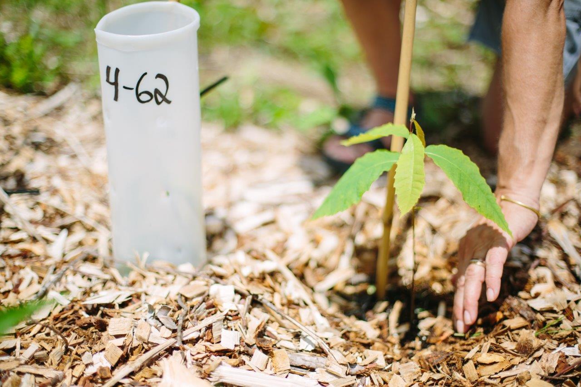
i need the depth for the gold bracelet 82.7 cm
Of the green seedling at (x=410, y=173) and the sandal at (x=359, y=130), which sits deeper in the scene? The sandal
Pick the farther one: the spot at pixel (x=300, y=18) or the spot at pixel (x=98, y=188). The spot at pixel (x=300, y=18)
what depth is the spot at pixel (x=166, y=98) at 76.6 cm
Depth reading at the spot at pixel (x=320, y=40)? 159.7 cm
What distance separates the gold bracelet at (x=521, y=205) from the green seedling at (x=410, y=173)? 20.1 cm
